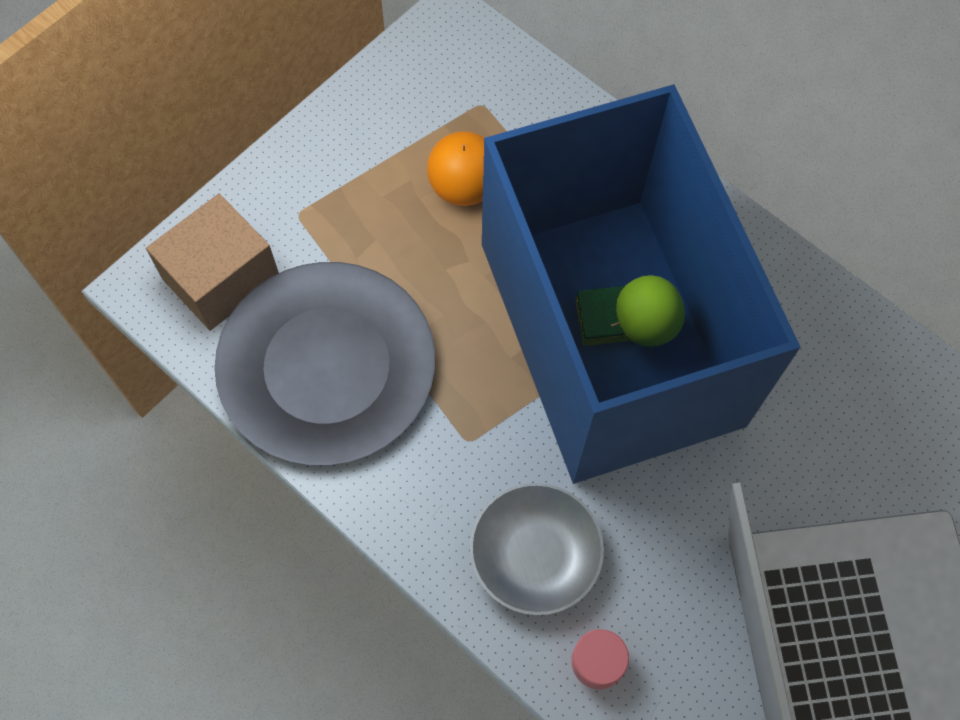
### Estimate depth: the cylinder at x=600, y=659. (in m)
1.13 m

### Estimate depth: the spot at pixel x=643, y=89. (in m)
2.24 m

### Estimate depth: the spot at pixel x=168, y=678. (in m)
1.81 m

### Estimate depth: the bowl at x=536, y=548. (in m)
1.20 m

### Estimate depth: the spot at pixel x=463, y=197. (in m)
1.31 m

### Estimate depth: the spot at pixel x=135, y=61. (in m)
1.36 m

